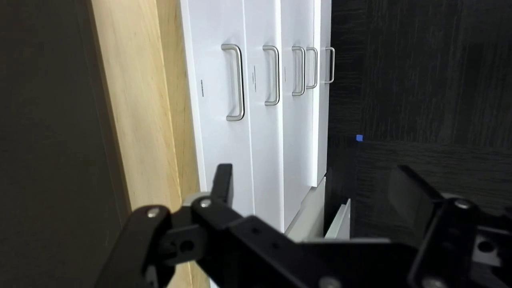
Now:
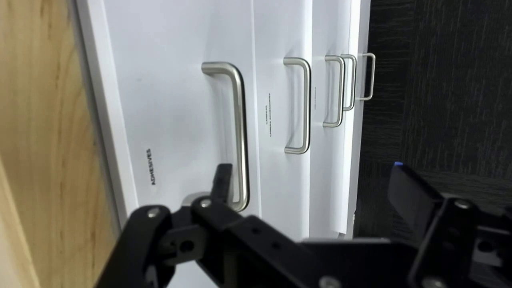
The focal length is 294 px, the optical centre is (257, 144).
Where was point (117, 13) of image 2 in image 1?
[193, 22]
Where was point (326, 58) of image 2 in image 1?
[293, 48]
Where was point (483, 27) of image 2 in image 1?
[415, 27]
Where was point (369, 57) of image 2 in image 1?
[331, 51]
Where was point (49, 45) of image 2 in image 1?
[175, 34]
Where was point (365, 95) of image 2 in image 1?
[330, 79]
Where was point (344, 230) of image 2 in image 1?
[315, 185]
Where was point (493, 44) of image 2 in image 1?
[423, 40]
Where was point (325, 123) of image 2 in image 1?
[293, 93]
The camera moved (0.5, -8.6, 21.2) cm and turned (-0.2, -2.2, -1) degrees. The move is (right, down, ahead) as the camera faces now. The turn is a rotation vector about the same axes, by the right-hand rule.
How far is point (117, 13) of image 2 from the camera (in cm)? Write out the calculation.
Match in image 1: (193, 22)
Lens distortion: small
Corrected for the turn = (193, 22) rotated by (0.2, 2.2, 1) degrees = (207, 21)
Disparity in x = 207 - 117 = 90 px
Pixels from centre = 207 - 257 = -50 px
Depth = (focal length · move right - pixels from centre · move ahead) / disparity = (294 · 0.5 - (-50) · 21.2) / 90 = (147 - (-1060)) / 90 = 1207 / 90 = 13.4 cm
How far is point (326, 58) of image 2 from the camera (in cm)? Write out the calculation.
Match in image 1: (293, 48)
Lens distortion: small
Corrected for the turn = (293, 48) rotated by (0.2, 2.2, 1) degrees = (306, 47)
Disparity in x = 306 - 326 = -20 px
Pixels from centre = 306 - 257 = 49 px
Depth = (focal length · move right - pixels from centre · move ahead) / disparity = (294 · 0.5 - 49 · 21.2) / (-20) = (147 - 1038.8) / (-20) = -891.8 / (-20) = 44.6 cm
